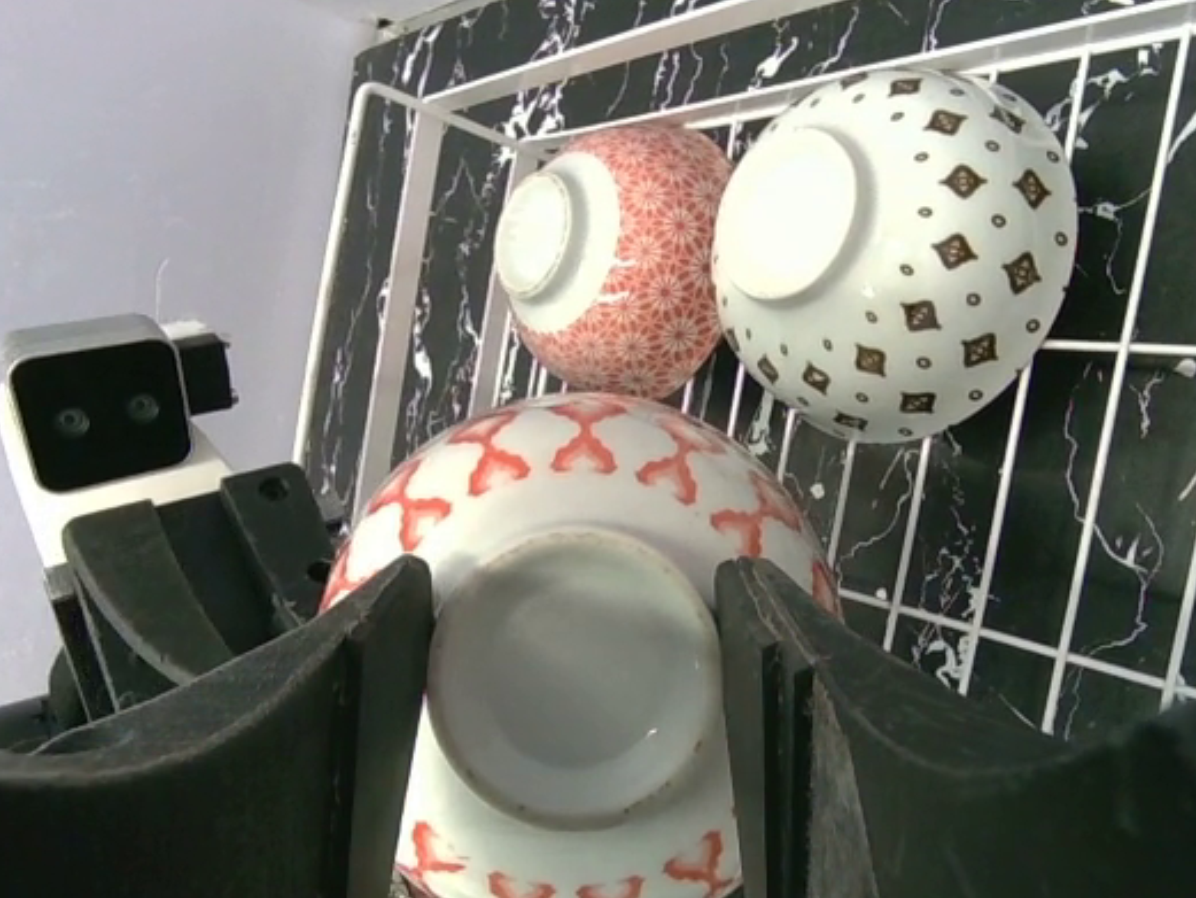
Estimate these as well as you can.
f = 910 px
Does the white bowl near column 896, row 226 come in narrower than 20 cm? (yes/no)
Yes.

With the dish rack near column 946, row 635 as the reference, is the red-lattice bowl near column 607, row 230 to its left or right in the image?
Left.

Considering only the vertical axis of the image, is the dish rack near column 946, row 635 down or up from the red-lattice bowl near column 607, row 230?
Down.

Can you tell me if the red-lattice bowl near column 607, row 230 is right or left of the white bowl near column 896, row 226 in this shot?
Left.

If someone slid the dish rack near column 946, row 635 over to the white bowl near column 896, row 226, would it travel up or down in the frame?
Up.

